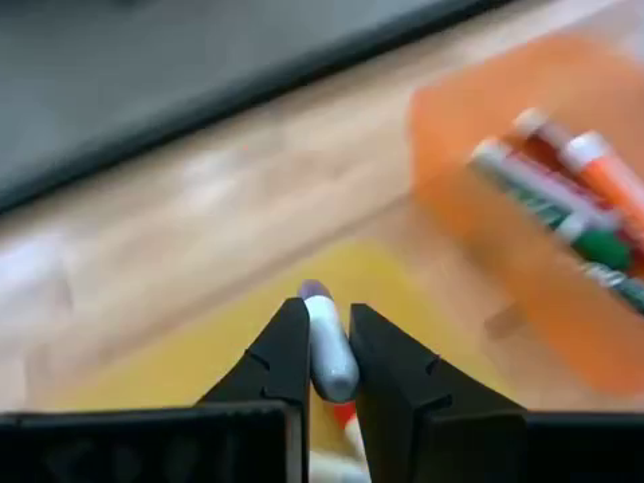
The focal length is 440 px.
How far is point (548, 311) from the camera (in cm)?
21.7
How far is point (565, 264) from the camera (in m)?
0.19
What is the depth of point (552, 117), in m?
0.29
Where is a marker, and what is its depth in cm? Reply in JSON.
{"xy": [596, 243], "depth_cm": 23.4}
